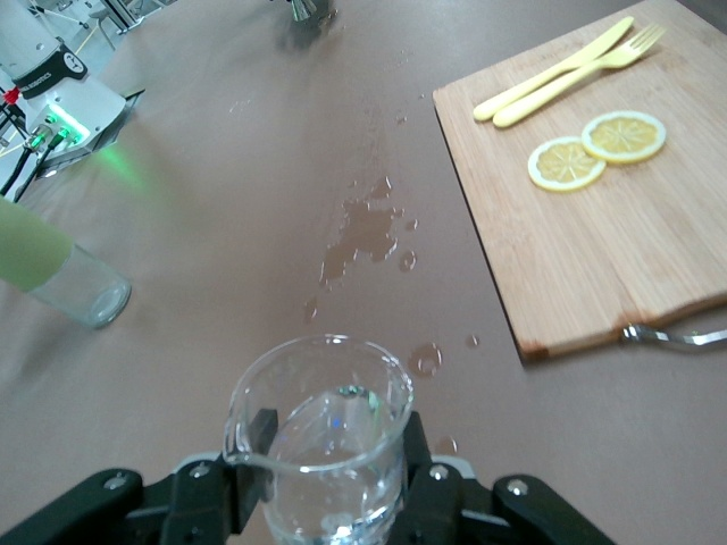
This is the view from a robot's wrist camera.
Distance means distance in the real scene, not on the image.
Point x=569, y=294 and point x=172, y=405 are 346 mm apart.
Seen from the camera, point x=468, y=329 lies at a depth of 322 mm.
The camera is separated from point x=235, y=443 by 132 mm.
